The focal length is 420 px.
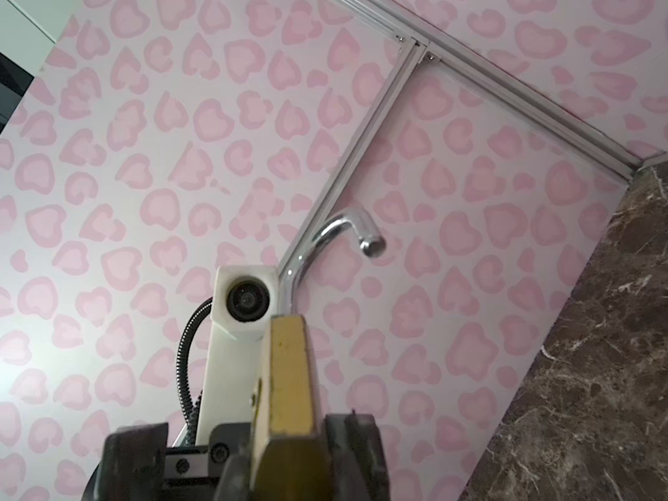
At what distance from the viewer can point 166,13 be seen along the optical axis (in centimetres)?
69.6

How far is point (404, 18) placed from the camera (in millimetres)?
699

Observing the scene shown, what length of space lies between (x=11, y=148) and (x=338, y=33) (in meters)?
0.601

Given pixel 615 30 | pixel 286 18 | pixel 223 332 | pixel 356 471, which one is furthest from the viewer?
pixel 286 18

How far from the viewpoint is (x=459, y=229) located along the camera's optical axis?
73.7 centimetres

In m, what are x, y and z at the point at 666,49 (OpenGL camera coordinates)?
(0.391, 0.226, -0.539)

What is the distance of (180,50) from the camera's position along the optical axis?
0.698 meters

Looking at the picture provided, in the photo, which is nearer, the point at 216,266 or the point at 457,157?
the point at 216,266

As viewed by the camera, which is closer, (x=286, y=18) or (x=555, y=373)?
(x=555, y=373)

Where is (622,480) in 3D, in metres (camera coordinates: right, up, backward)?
(0.278, -0.210, -0.446)

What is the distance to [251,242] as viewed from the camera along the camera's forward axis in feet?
2.295

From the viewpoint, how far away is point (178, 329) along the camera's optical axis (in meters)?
0.681

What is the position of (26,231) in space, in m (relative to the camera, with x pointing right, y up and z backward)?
(-0.529, 0.031, -0.655)

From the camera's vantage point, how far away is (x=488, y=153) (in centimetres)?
74.5

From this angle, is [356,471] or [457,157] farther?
[457,157]

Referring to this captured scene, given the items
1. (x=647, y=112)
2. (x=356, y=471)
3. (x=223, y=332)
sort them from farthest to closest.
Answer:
(x=647, y=112), (x=223, y=332), (x=356, y=471)

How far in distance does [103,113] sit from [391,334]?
0.614 meters

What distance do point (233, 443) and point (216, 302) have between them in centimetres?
6.4

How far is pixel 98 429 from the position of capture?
657 mm

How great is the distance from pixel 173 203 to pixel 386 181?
36.9 centimetres

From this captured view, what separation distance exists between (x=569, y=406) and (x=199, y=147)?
0.644m

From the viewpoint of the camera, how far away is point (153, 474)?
151mm

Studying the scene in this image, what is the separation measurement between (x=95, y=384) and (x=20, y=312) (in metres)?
0.173
